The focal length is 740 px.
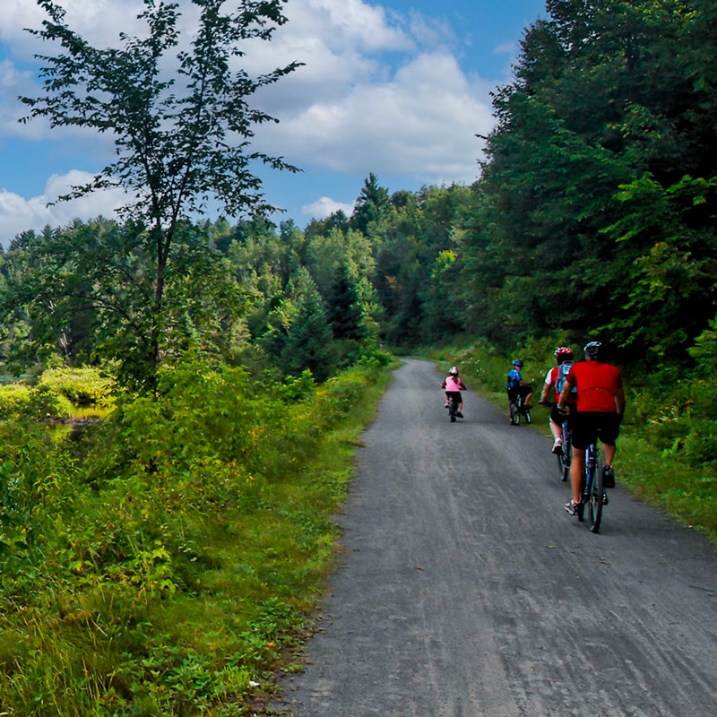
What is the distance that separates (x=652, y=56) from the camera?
2075 centimetres

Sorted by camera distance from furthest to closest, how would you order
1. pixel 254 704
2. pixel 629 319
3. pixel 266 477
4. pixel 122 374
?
1. pixel 629 319
2. pixel 122 374
3. pixel 266 477
4. pixel 254 704

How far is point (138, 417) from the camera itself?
984 cm

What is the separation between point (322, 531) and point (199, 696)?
383cm

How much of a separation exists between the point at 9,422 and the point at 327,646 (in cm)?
1811

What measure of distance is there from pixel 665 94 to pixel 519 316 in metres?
8.38

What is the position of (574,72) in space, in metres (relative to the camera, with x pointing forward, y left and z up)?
(22.14, -6.46, 8.58)

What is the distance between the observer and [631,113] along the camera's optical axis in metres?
18.6

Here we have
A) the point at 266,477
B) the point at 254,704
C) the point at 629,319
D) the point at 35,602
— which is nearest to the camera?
the point at 254,704

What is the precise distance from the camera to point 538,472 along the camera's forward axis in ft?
38.3

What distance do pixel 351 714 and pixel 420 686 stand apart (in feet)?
1.60

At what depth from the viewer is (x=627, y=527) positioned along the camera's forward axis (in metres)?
8.22

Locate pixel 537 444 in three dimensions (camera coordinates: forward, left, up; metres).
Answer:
(15.10, -3.65, -1.75)

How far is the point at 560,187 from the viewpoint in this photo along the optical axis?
2161 cm

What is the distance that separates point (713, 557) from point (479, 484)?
156 inches

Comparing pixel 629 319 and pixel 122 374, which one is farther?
pixel 629 319

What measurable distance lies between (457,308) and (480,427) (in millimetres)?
51344

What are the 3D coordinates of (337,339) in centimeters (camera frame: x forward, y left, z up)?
(5288, 151, 138)

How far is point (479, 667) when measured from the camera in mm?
4453

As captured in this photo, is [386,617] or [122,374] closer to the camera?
[386,617]

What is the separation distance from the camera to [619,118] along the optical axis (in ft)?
72.9

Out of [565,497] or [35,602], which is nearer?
[35,602]

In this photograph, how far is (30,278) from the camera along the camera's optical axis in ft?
47.0
